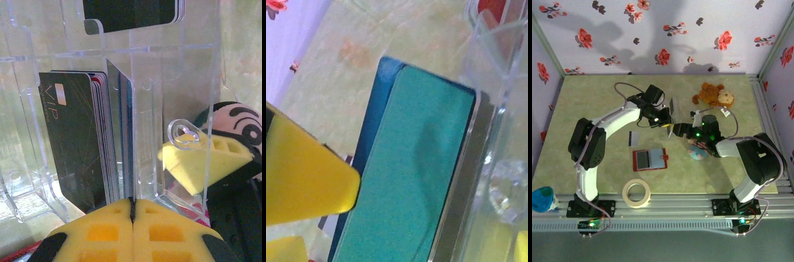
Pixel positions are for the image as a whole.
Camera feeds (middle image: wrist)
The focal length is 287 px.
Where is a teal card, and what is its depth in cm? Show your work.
Position in the image: (411, 193)
Edge pixels: (364, 172), (444, 199)
Span in pixels = √((444 - 364)² + (199 - 172)²) = 84 px
Physical span ≈ 3.5 cm
Distance from the camera = focal length × physical span / span in pixels = 287 × 3.5 / 84 = 12.0 cm
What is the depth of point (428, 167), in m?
0.12
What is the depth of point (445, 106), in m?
0.12
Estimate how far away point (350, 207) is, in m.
0.11
